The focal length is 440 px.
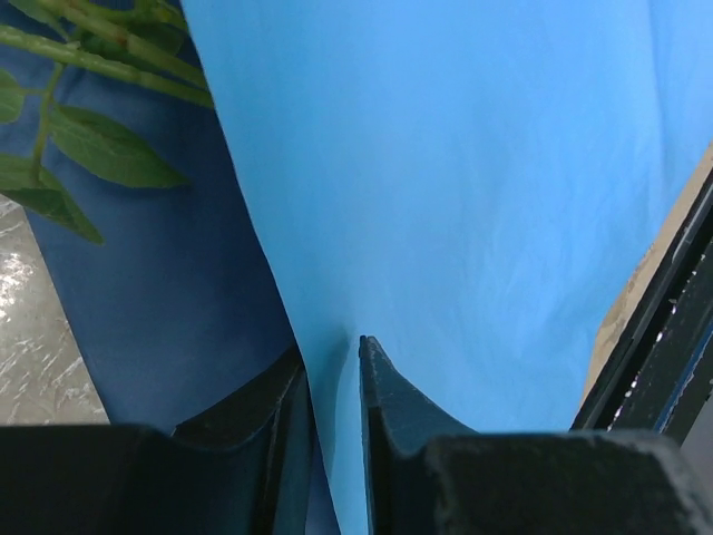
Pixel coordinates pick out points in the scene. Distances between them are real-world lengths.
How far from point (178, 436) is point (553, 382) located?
0.250 m

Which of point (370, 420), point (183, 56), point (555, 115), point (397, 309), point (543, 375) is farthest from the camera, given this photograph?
point (543, 375)

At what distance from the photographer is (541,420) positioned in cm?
26.8

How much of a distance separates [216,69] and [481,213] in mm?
136

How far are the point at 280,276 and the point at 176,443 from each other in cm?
13.1

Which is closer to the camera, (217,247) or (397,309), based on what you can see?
(217,247)

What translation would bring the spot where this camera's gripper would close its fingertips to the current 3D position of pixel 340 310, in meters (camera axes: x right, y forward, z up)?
(-0.002, 0.037, 0.008)

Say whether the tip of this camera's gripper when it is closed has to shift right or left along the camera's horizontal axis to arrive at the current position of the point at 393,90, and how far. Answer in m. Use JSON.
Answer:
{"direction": "right", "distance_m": 0.021}

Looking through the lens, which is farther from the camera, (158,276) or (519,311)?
(519,311)

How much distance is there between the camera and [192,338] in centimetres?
16.9

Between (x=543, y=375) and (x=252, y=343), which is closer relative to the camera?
(x=252, y=343)

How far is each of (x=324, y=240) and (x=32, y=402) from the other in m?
0.120

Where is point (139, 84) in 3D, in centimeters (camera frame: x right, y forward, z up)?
(-7.1, 13.7, 6.0)

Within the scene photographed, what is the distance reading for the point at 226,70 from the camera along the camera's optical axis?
14.1 cm

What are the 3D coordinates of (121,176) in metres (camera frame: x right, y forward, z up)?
(-0.077, 0.137, 0.030)

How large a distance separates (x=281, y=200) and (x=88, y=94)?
0.225 ft

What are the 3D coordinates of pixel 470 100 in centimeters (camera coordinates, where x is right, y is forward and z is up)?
(4.9, 19.8, 7.8)

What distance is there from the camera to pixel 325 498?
21.0 cm

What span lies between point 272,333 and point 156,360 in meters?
0.046

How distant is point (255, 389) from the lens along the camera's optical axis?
0.309 feet

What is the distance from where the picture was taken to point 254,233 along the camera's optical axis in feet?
0.569

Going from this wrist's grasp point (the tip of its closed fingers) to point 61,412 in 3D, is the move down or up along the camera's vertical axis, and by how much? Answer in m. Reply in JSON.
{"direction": "down", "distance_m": 0.028}

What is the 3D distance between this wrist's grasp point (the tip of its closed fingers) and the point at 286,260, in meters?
0.042

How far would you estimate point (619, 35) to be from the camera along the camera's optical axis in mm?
229

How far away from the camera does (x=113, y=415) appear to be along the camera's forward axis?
0.161m

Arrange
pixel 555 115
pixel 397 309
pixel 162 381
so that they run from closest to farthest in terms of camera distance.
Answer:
pixel 162 381, pixel 397 309, pixel 555 115

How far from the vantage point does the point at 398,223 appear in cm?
19.4
